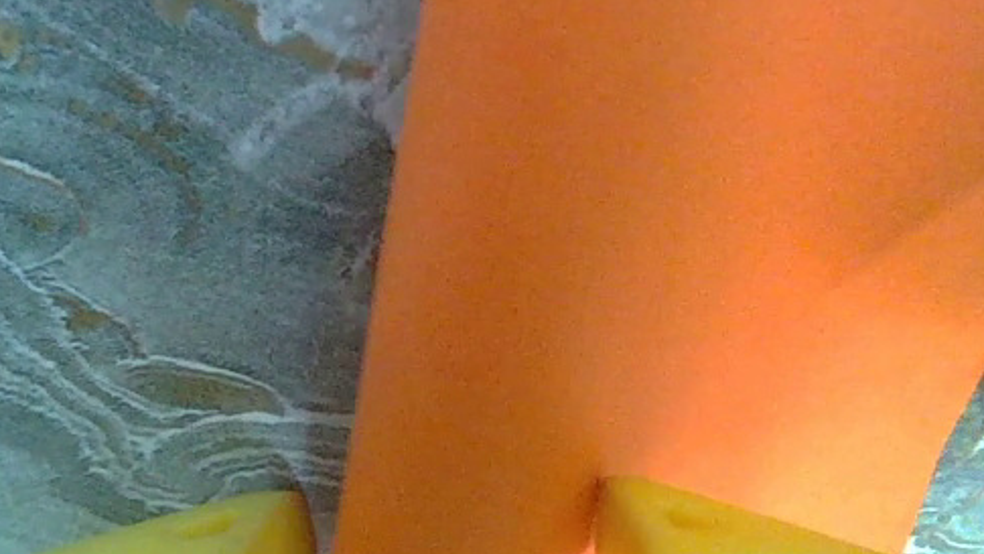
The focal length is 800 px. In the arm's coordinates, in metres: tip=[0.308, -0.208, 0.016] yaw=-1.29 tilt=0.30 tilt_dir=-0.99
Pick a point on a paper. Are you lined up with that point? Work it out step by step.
Paper: at (705, 143)
Spot straight below the gripper: (441, 523)
Gap right in the image: about 0.024 m
Gap up in the image: about 0.045 m
Image right, in the arm's axes = (cos(yaw), sin(yaw)) = (cos(-1.29), sin(-1.29)) = (0.277, -0.961)
Image up, in the arm's axes = (-sin(yaw), cos(yaw)) = (0.961, 0.277)
Move = gap right * image right + gap up * image up = 0.024 * (0.277, -0.961) + 0.045 * (0.961, 0.277) = (0.050, -0.011) m
New position = tip + move = (0.308, -0.208) + (0.050, -0.011) = (0.358, -0.219) m
Distance to move = sqrt(0.050^2 + (-0.011)^2) = 0.051 m
Lined up (within 0.02 m)? 0.051 >= 0.02, so no
